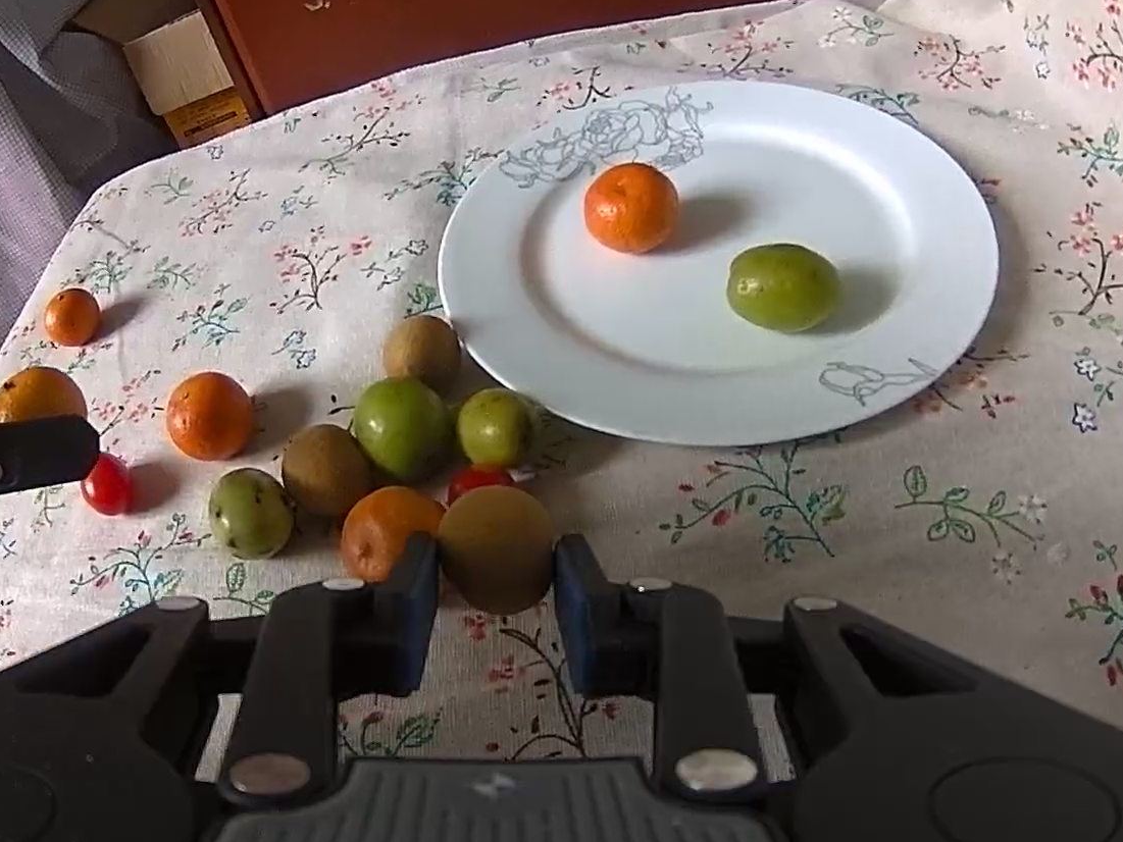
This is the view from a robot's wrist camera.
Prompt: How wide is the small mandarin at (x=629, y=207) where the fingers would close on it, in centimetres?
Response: I'd put it at 3.5 cm.

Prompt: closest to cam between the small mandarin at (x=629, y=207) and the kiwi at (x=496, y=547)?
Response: The kiwi is closer to the camera.

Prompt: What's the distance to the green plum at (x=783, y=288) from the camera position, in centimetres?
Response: I'd estimate 21.6 cm.

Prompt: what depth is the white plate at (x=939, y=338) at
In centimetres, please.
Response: About 20.2 cm.

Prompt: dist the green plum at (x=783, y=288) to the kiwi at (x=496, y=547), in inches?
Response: The distance is about 5.2 in.

